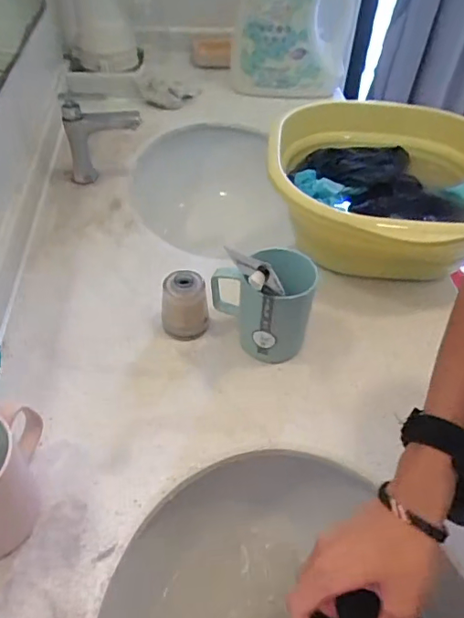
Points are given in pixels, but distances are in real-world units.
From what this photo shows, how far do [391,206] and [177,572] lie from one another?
0.510m

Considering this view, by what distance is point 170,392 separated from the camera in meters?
0.552

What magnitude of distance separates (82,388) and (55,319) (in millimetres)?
115

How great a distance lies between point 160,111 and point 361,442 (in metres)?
0.778

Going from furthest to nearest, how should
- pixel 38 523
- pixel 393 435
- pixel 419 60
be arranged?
pixel 419 60, pixel 393 435, pixel 38 523

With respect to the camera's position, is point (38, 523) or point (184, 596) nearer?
point (38, 523)

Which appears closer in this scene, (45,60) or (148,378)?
(148,378)

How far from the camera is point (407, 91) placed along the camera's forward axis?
4.463 feet

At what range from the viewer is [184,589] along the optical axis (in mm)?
524

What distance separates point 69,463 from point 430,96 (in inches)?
51.80

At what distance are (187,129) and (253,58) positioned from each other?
21.4 cm

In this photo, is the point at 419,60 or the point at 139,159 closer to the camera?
the point at 139,159

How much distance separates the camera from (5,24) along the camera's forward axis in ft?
3.289

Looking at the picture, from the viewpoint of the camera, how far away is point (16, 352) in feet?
1.872

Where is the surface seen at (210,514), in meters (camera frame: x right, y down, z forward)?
(-0.023, 0.220, 0.552)

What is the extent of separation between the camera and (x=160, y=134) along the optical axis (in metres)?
0.968

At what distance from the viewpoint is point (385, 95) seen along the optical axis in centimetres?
136.7

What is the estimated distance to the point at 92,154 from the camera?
0.830m

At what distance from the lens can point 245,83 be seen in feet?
3.634

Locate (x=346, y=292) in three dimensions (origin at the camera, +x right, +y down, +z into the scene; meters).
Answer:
(0.147, -0.021, 0.663)

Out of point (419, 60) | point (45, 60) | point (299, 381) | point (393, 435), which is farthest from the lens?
point (419, 60)

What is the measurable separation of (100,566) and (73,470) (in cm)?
9.3

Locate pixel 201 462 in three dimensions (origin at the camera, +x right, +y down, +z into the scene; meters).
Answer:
(-0.029, 0.147, 0.495)
